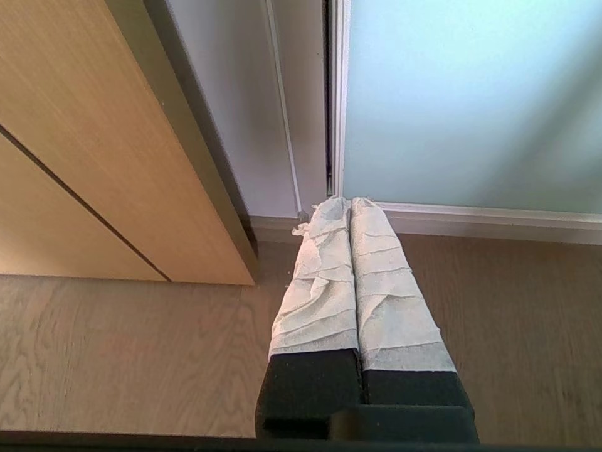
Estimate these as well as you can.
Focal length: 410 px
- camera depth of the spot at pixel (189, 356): 66 centimetres
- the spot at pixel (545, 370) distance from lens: 64 centimetres
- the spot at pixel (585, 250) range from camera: 72 centimetres
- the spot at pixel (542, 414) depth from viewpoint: 61 centimetres
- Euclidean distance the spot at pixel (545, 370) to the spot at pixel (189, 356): 57 centimetres
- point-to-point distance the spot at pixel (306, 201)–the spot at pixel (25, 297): 52 centimetres
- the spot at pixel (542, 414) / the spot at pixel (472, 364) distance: 12 centimetres
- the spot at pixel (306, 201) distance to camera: 69 centimetres
